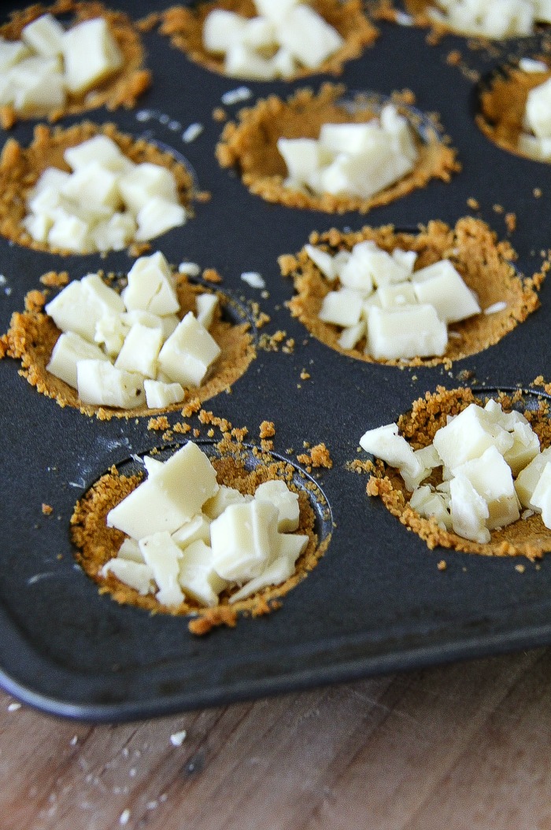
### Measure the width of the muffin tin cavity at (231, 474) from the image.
0.048 metres

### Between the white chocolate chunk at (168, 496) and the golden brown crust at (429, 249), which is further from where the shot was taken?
The golden brown crust

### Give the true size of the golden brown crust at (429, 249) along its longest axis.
0.055 metres

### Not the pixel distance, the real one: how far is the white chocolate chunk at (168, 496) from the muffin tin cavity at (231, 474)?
0.020 metres

